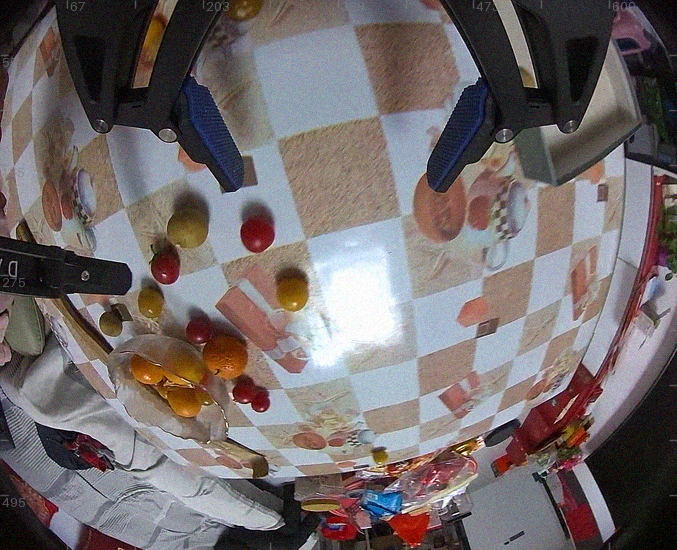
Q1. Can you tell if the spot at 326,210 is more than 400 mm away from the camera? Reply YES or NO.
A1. NO

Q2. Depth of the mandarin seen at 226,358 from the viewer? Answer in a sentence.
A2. Seen from the camera, the mandarin seen at 226,358 lies at a depth of 173 mm.

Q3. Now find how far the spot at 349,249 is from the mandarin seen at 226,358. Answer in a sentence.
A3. Taking depth into account, the mandarin seen at 226,358 and the spot at 349,249 are 121 mm apart.

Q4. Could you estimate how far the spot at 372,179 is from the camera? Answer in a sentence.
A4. Seen from the camera, the spot at 372,179 lies at a depth of 155 mm.

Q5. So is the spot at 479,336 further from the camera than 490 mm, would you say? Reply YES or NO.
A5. NO

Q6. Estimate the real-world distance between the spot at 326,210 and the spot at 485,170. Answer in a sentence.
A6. Between the spot at 326,210 and the spot at 485,170, the distance is 117 mm.

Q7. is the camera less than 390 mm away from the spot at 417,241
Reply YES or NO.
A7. YES

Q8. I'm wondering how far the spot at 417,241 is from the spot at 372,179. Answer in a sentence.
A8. The spot at 417,241 lies at a distance from the spot at 372,179 of about 54 mm.

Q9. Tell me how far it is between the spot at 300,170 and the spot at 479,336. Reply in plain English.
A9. Straight-line distance, the spot at 300,170 to the spot at 479,336: 216 mm.

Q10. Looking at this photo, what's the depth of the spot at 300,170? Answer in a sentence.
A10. By my estimate, the spot at 300,170 is 151 mm from the camera.

